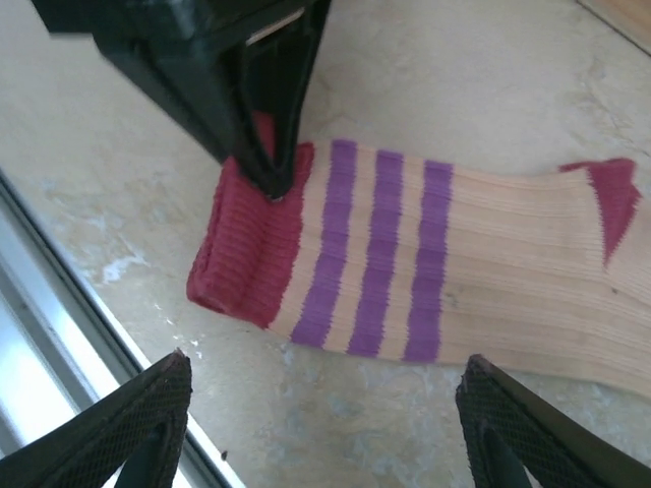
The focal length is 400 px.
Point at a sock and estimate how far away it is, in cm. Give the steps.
Location: (394, 256)
Edge pixels: (416, 361), (443, 164)
Size in the image = √((443 - 416)² + (361 - 164)²) = 199 px
Physical size ≈ 9.1 cm
Depth = focal length × physical size / size in the image = 400 × 9.1 / 199 = 18.3 cm
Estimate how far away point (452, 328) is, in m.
0.169
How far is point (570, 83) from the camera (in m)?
0.209
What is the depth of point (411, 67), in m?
0.210
